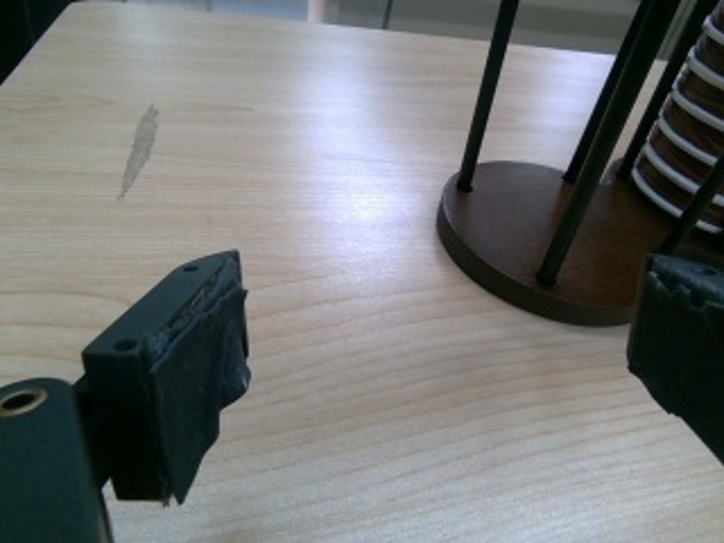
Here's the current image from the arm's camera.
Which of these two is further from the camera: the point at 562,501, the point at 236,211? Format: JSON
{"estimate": "point at 236,211"}
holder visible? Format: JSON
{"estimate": true}
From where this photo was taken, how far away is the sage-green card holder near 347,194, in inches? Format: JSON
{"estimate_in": null}
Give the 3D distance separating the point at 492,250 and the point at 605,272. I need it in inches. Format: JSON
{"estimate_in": 1.8}
